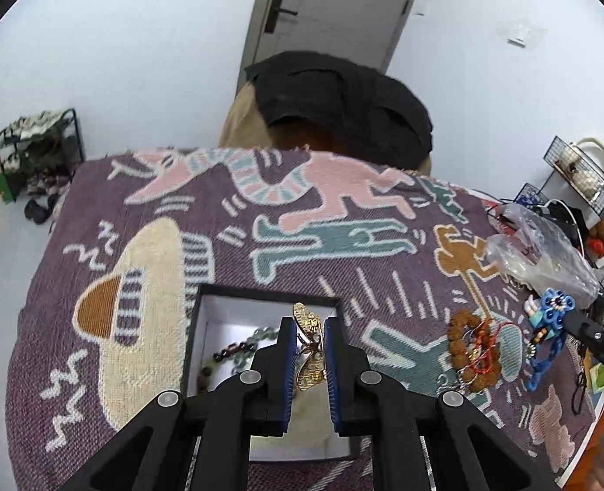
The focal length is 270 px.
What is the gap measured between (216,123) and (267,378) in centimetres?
169.9

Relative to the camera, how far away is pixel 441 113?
3.531ft

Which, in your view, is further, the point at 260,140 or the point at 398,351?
the point at 260,140

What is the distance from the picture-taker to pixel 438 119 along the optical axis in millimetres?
1105

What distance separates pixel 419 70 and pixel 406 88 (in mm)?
874

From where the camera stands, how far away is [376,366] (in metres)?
0.223

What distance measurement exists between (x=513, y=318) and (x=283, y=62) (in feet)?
2.203

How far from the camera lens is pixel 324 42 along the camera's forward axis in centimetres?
123.8

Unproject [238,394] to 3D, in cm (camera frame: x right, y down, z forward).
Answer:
(-1.9, 4.4, 7.1)

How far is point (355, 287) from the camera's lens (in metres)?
0.284

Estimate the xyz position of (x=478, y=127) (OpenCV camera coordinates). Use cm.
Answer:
(74.6, -51.2, 88.8)

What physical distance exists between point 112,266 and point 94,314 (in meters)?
0.057

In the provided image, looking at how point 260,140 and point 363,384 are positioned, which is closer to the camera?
point 363,384

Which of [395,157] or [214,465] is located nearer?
[214,465]

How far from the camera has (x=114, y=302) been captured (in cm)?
20.2

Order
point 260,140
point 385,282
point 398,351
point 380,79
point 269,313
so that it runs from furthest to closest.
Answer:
point 380,79 > point 260,140 > point 385,282 > point 398,351 > point 269,313

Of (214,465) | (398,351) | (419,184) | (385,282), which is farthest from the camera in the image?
(419,184)

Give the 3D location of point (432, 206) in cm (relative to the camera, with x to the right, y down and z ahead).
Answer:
(23.8, -7.3, 45.1)

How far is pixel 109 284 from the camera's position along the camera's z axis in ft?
0.690

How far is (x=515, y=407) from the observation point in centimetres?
20.3

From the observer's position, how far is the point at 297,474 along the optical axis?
0.145m

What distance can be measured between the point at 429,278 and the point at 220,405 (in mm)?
321

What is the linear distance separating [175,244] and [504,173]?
3.610 ft
